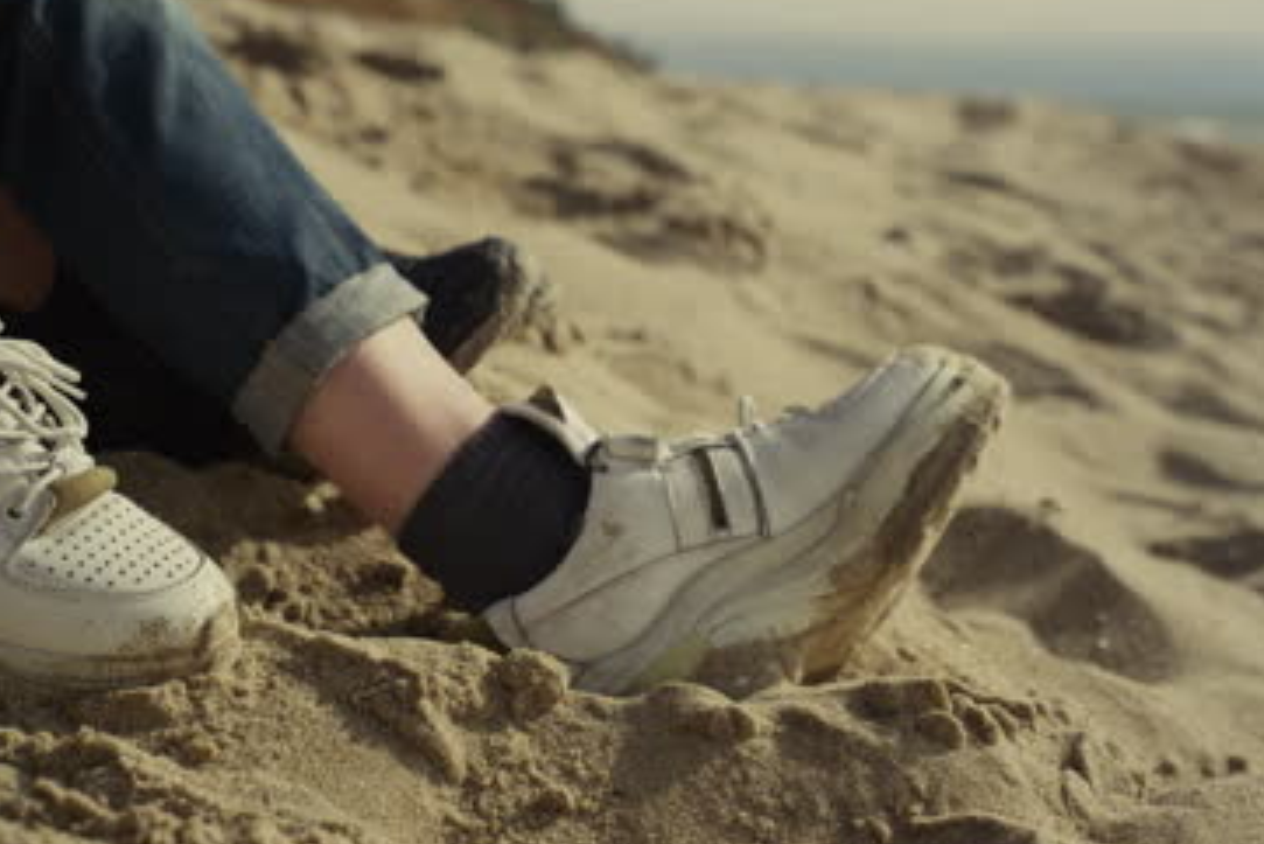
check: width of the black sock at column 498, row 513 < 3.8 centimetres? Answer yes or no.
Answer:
no
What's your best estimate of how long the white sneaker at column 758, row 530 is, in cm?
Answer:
close to 27.9 centimetres
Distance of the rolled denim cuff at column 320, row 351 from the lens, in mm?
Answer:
Estimated at 1282 millimetres.
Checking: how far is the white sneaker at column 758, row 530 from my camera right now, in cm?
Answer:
Maybe 133.4 centimetres.
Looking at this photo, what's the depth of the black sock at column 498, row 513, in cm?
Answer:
It's about 132.0 centimetres away.
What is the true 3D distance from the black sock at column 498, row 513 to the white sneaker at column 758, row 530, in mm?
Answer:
Straight line: 132 millimetres.
